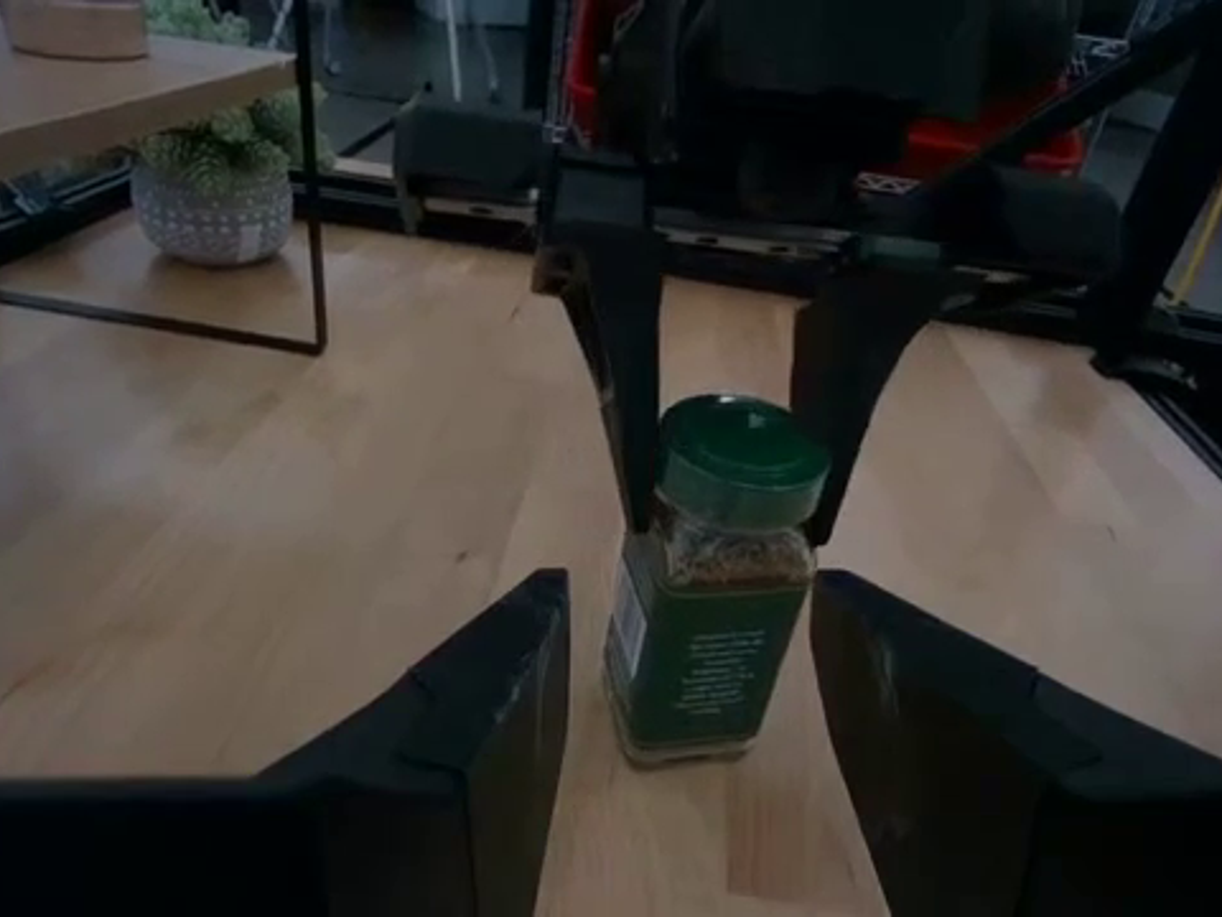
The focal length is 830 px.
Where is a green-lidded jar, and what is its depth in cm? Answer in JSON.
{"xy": [719, 569], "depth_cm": 20.0}
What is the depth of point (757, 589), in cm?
20.5
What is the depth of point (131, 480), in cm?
32.8
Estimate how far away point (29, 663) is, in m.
0.247
